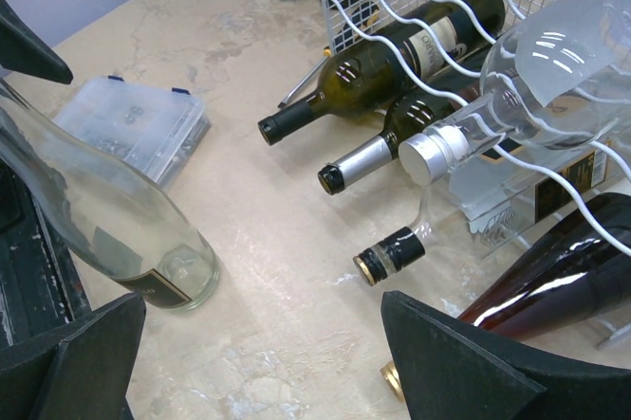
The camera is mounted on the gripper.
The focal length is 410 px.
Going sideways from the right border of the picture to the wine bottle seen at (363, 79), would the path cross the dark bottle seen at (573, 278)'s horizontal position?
Yes

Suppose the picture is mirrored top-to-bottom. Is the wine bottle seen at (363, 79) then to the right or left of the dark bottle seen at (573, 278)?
Left

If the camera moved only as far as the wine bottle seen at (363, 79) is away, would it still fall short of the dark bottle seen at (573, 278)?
No

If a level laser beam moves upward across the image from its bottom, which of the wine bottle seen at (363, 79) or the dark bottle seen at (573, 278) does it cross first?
The dark bottle

